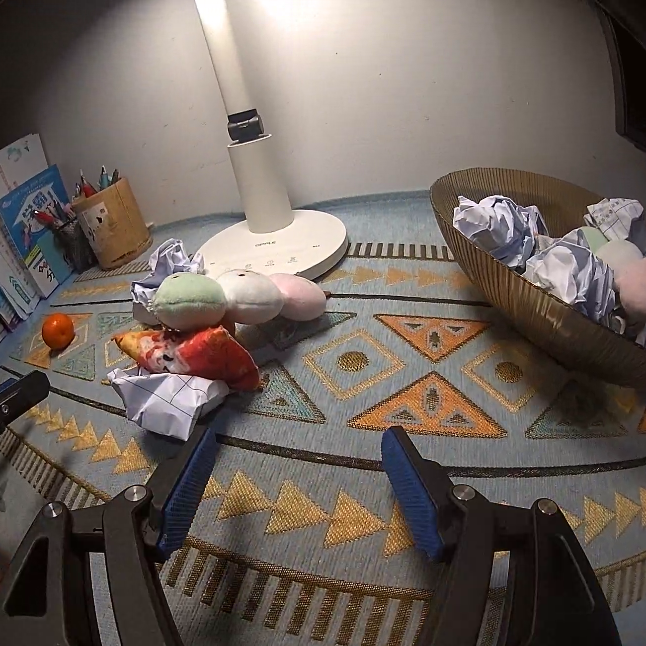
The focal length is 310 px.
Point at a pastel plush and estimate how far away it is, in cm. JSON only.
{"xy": [189, 301], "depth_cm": 14.8}
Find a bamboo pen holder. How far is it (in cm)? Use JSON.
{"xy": [109, 216], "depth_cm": 33.4}
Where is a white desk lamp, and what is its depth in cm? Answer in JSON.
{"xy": [277, 238], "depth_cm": 28.8}
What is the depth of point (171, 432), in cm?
14.1
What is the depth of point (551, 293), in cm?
10.2
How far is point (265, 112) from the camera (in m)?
0.270
